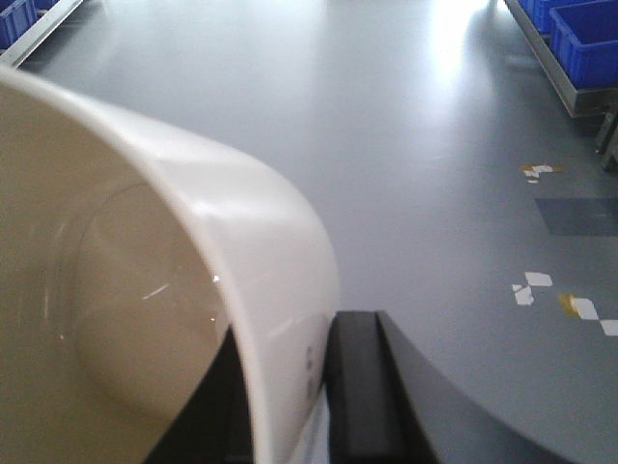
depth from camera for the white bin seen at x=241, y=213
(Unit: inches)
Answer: Roughly 3.6 in
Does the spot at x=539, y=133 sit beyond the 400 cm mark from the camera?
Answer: No
